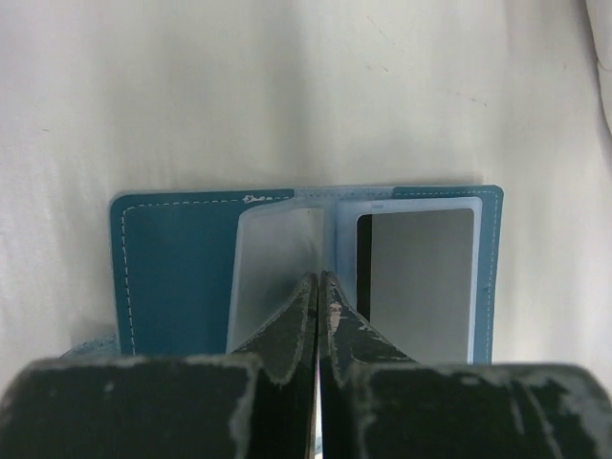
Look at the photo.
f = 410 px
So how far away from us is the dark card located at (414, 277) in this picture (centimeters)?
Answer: about 16.7 cm
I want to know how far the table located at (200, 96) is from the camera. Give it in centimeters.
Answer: about 12.7 cm
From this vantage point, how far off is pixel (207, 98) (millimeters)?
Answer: about 128 mm
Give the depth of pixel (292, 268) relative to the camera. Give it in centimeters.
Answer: about 14.6 cm
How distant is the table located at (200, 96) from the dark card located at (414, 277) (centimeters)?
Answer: about 10.6 cm
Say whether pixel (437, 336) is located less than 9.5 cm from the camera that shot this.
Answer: no
